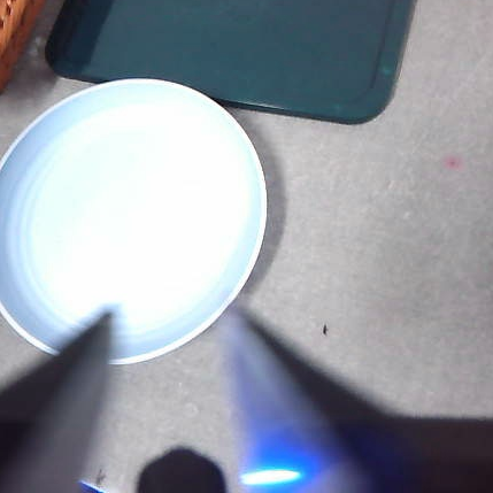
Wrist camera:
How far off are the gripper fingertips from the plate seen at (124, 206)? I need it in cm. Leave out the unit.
25.0
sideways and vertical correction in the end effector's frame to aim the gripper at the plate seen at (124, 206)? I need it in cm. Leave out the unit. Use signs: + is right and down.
[-3.5, 5.5]
